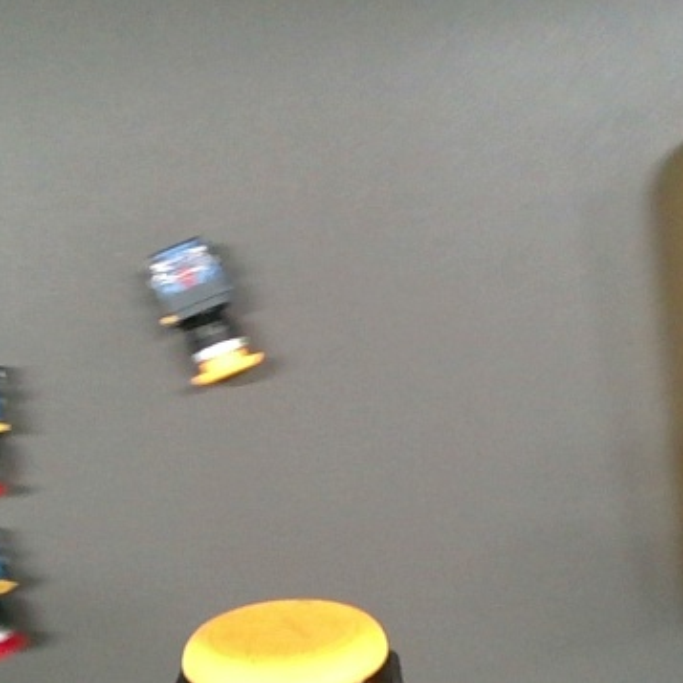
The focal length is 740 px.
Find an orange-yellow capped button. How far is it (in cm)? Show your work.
Location: (284, 655)
Edges: (182, 655), (387, 655)
Size in the image = 387 − 182 = 205 px
Actual size ≈ 4.0 cm
Distance = focal length × actual size ÷ size in the image = 740 × 4.0 ÷ 205 = 14.4 cm
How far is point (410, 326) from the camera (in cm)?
44.7
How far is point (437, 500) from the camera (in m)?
0.47
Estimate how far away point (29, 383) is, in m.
0.44
